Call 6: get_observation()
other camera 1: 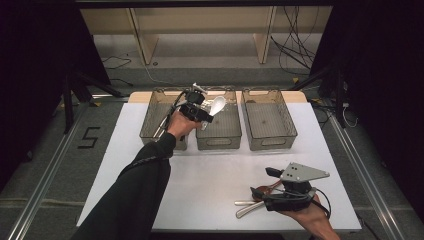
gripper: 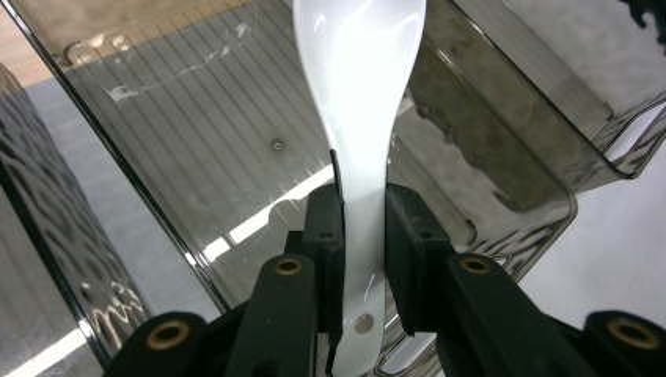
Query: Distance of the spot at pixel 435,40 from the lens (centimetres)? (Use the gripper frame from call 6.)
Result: 20.0
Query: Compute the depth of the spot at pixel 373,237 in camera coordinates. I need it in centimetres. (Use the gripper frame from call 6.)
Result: 9.1
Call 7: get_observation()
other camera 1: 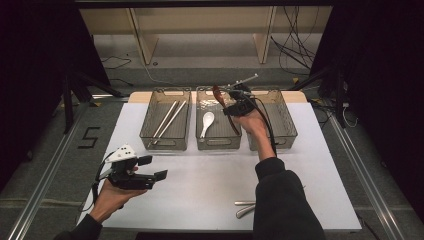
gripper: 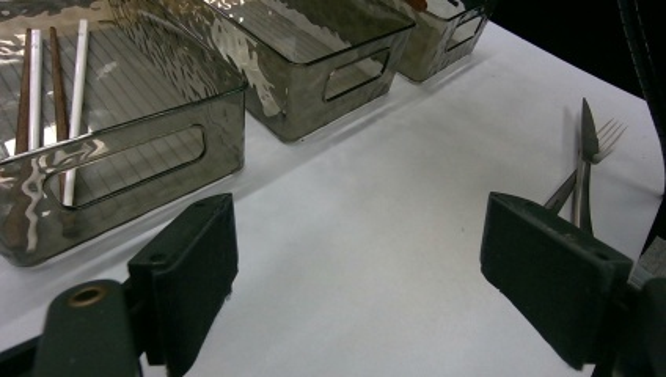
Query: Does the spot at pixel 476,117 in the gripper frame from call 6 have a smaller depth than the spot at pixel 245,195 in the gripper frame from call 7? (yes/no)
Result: Yes.
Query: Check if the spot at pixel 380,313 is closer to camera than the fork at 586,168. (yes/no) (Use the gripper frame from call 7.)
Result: Yes.
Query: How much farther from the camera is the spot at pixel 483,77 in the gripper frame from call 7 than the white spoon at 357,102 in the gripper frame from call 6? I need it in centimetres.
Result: 34.3
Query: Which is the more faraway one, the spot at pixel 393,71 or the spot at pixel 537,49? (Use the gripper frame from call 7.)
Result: spot at pixel 537,49
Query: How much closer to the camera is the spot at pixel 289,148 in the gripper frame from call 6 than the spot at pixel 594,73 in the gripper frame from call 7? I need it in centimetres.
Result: 36.7
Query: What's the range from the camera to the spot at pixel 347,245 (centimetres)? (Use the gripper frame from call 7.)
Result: 23.9
